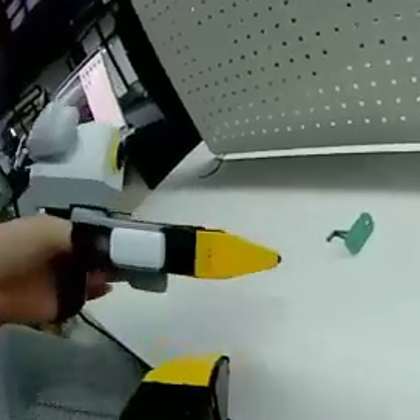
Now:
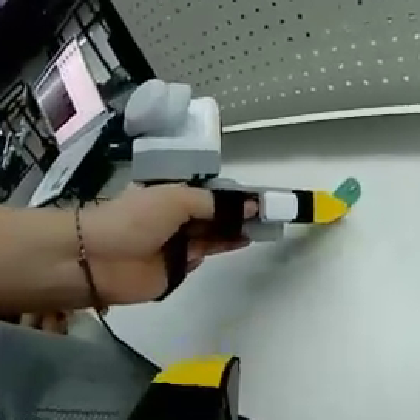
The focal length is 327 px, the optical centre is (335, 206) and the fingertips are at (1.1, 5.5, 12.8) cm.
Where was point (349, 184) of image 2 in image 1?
[364, 219]
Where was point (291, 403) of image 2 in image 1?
[294, 418]
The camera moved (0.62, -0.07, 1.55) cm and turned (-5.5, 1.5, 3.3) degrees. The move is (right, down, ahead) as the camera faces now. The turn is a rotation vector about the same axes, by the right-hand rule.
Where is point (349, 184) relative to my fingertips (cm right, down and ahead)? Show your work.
Same point in image 1: (364, 219)
Lens distortion: small
Without the rotation = (364, 219) rotated by (5.5, -1.5, -3.3) degrees = (355, 186)
Parallax in x = 355 - 349 = 6 px, too small to triangulate
Estimated depth ≈ 31.2 cm
Right of the camera = (x - centre x) * depth / focal length = (349 - 335) * 31.2 / 327 = 1.3 cm
Down from the camera = (y - centre y) * depth / focal length = (184 - 206) * 31.2 / 327 = -2.1 cm
Offset = (right, down, depth) - fingertips = (1.3, -2.1, 31.2) - (1.1, 5.5, 12.8) = (0.2, -7.6, 18.4) cm
Between the fingers? no
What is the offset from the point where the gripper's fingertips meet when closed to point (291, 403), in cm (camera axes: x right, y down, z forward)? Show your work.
Same point in image 1: (294, 418)
Lens distortion: too large to triangulate
Estimated depth ≈ 20.6 cm
Right of the camera ≈ -3.3 cm
Down from the camera ≈ 14.5 cm
Offset = (right, down, depth) - fingertips = (-3.3, 14.5, 20.6) - (1.1, 5.5, 12.8) = (-4.4, 9.0, 7.8) cm
Between the fingers? no
